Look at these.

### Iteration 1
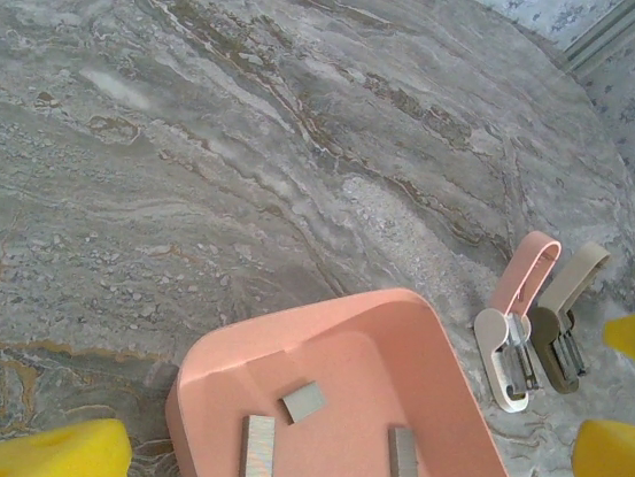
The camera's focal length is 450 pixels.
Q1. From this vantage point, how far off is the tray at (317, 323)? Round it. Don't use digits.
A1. Eight inches.


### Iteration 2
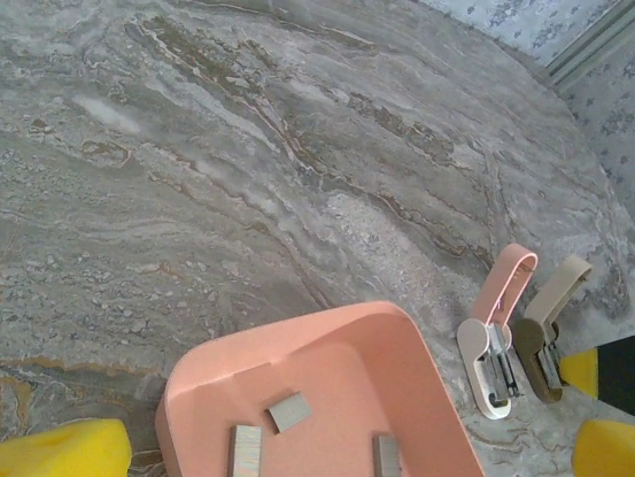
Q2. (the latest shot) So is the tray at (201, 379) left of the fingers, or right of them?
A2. Left.

